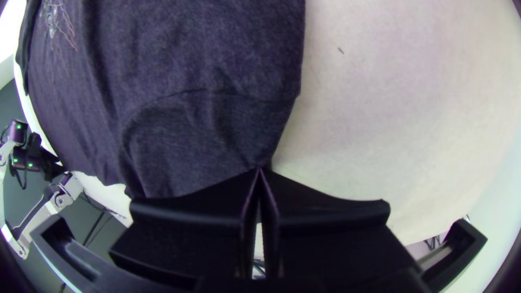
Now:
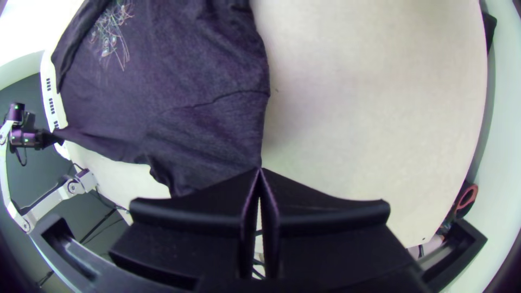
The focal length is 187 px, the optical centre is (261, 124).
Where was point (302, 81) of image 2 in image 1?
[385, 36]
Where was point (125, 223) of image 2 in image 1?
[122, 225]
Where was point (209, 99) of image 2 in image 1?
[193, 72]
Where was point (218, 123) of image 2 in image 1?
[217, 119]
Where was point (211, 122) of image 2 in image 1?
[203, 117]
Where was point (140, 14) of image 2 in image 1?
out of view
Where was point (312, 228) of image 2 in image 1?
on the gripper
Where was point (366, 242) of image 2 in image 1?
on the gripper
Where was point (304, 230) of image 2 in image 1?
on the gripper
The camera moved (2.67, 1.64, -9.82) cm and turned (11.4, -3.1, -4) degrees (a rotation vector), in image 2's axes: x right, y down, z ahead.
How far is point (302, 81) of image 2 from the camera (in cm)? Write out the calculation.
Same point in image 1: (385, 36)
Lens distortion: too large to triangulate
Estimated depth ≈ 16.8 cm
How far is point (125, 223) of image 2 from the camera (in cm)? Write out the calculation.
Same point in image 1: (122, 225)
Lens distortion: too large to triangulate
Estimated depth ≈ 48.5 cm
